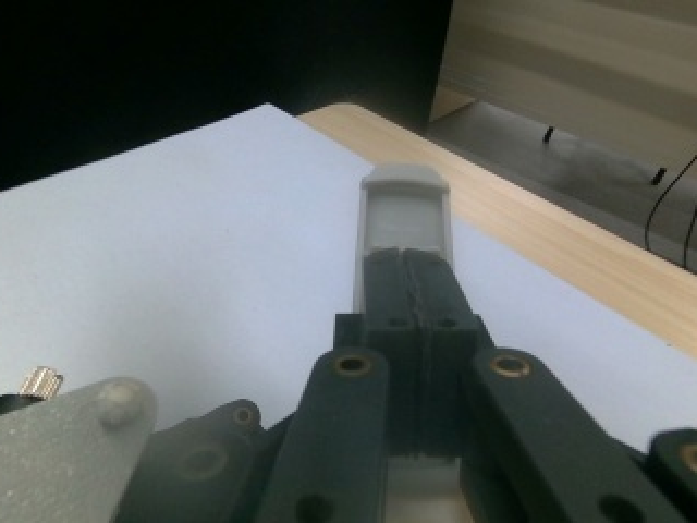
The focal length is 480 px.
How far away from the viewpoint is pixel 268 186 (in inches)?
14.45

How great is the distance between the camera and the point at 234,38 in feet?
2.371

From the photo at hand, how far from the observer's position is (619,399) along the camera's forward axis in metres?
0.231

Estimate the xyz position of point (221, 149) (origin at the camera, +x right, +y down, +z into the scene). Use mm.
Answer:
(-109, -97, 410)

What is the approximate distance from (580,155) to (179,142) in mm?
1732

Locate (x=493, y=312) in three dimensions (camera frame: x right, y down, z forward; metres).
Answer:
(0.084, 0.030, 0.273)

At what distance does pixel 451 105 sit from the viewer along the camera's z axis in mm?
1978

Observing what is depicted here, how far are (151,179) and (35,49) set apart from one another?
0.318 metres

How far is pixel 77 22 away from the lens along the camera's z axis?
22.09 inches

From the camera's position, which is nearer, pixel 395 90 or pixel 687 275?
pixel 687 275

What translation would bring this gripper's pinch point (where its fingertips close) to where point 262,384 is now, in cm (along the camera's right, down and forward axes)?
(-5.4, 5.5, 12.6)

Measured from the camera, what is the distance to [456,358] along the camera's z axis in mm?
78

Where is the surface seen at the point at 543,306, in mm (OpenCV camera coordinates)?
(115, 26, 277)

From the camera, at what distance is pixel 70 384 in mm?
238

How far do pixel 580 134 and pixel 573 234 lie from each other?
112.5 centimetres

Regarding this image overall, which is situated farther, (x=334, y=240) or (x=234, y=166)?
(x=234, y=166)

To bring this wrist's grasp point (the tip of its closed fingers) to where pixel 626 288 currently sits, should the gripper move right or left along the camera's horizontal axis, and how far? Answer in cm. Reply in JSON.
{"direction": "right", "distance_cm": 17.9}

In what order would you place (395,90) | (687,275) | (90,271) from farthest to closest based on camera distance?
(395,90)
(687,275)
(90,271)

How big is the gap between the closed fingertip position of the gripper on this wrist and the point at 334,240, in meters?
0.210

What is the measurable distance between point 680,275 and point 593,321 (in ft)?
0.377

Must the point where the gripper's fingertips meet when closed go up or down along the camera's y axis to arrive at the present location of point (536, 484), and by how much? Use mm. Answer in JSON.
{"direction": "down", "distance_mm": 17}

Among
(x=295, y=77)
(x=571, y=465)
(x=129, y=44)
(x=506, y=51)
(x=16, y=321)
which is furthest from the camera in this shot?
(x=506, y=51)

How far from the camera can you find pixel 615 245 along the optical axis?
13.86 inches

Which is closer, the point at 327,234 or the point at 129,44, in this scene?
the point at 327,234

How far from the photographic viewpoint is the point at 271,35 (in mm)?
772

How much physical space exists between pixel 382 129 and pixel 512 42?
1.056m

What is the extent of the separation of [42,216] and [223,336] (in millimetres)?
183
